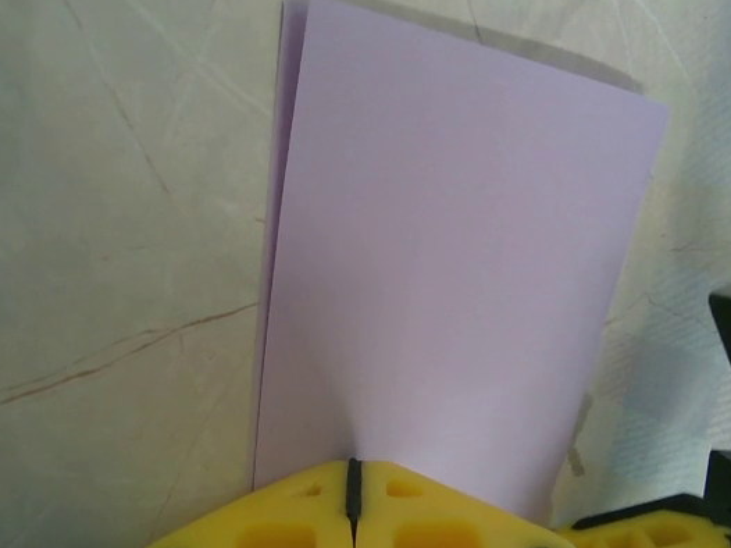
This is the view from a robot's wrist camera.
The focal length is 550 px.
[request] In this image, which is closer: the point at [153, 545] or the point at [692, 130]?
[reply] point at [153, 545]
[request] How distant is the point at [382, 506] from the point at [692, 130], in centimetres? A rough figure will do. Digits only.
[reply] 11
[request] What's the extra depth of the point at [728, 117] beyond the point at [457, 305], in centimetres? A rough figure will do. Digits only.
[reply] 6
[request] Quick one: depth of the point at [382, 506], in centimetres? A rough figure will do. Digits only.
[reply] 7
